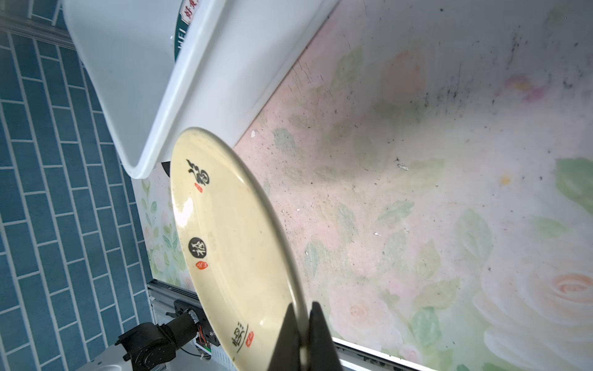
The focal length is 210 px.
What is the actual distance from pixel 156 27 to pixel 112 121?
216 mm

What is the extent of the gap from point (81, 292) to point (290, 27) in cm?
82.2

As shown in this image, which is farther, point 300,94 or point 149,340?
point 149,340

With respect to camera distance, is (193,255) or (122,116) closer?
(193,255)

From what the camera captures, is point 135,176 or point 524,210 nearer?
point 524,210

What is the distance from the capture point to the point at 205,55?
16.7cm

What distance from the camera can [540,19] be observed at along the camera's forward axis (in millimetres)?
154

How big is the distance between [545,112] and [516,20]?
0.070m

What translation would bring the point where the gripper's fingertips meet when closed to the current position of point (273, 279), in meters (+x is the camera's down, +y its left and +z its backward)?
(-0.004, 0.015, -0.025)

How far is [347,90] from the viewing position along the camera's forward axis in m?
0.240

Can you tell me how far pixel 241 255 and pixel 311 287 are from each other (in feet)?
0.679

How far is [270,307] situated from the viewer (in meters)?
0.126

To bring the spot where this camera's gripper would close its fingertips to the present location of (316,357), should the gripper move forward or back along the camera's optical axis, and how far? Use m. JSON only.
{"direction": "back", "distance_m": 0.030}

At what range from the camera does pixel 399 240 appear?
23.4 centimetres

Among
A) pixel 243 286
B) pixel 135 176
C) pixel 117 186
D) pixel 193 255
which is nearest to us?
pixel 243 286

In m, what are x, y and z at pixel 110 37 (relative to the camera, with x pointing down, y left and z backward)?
(-0.231, 0.305, -0.332)

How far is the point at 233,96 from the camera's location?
23.3 cm

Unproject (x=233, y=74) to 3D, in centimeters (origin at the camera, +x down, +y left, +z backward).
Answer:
(-10.8, 6.7, -20.4)

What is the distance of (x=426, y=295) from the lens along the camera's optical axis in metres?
0.227

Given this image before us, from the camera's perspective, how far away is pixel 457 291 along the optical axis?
0.210 meters

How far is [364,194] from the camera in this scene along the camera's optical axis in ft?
0.815

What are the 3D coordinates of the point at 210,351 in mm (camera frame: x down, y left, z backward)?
(371, 230, -521)

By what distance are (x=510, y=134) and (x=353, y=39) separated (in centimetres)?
17.0

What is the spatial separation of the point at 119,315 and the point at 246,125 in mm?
737

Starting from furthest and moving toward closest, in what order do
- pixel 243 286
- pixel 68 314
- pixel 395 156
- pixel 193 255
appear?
1. pixel 68 314
2. pixel 395 156
3. pixel 193 255
4. pixel 243 286

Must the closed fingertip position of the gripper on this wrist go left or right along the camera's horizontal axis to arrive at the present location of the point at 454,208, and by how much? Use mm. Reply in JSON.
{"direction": "right", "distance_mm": 148}

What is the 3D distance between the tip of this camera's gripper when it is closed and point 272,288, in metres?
0.032
